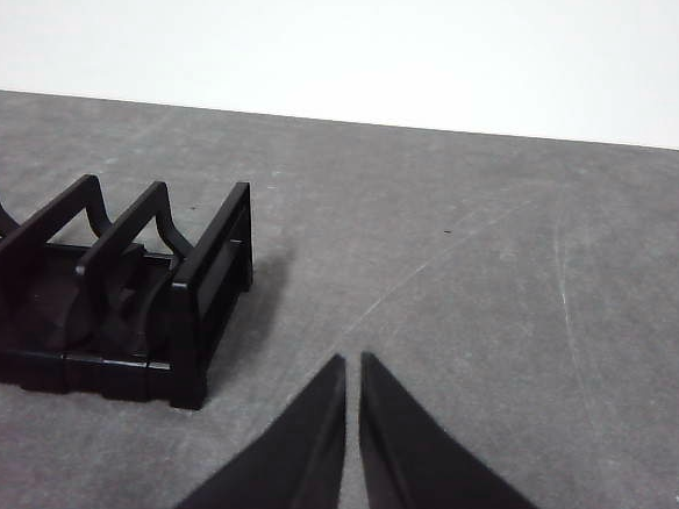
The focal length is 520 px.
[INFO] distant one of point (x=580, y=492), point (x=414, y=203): point (x=414, y=203)
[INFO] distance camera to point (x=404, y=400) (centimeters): 9.7
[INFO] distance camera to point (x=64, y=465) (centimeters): 24.6
